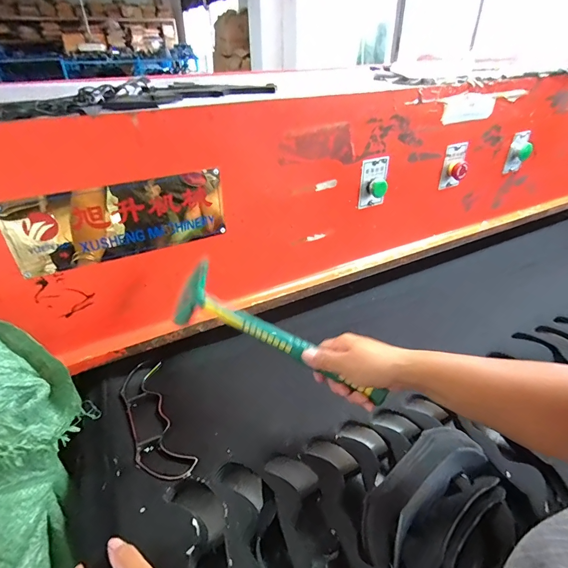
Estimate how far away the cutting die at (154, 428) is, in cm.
53.4
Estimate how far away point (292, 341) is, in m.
0.47
